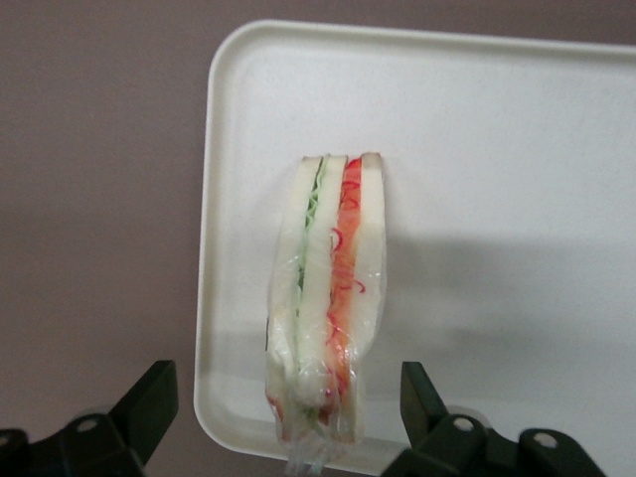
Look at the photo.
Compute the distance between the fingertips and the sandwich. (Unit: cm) 3.3
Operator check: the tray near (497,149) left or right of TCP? right
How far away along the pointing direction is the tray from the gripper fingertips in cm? 6.7
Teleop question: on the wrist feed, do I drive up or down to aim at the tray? up
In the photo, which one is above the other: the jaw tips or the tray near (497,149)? the tray near (497,149)
